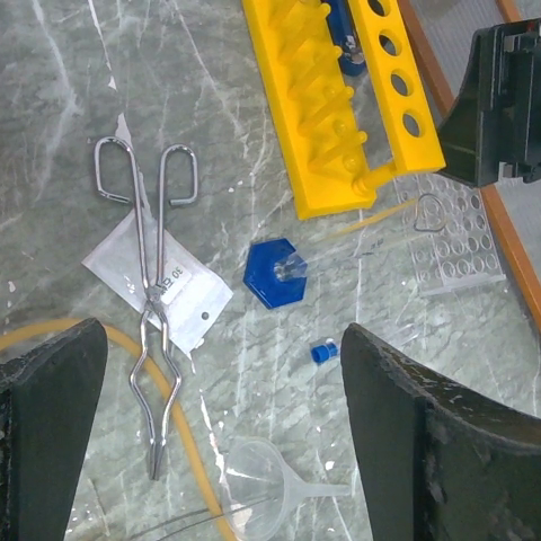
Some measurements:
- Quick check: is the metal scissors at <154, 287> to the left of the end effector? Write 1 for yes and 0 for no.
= 1
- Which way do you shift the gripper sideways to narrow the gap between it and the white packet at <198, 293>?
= left
